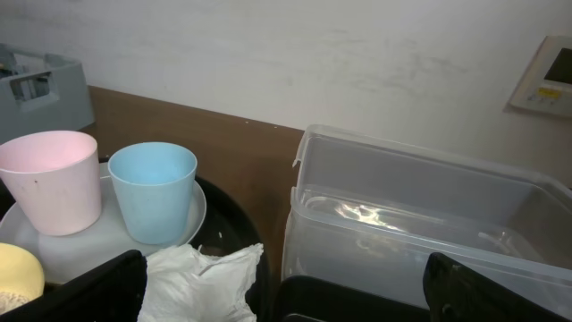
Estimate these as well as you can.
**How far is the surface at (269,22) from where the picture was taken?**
It's roughly 53.7 cm from the lens.

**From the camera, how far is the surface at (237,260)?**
Depth: 23.5 cm.

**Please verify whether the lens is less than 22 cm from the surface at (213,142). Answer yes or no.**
No.

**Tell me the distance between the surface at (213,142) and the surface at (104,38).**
roughly 34.5 cm

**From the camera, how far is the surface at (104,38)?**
About 59.9 cm from the camera.

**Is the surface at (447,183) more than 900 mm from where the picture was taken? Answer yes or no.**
No.

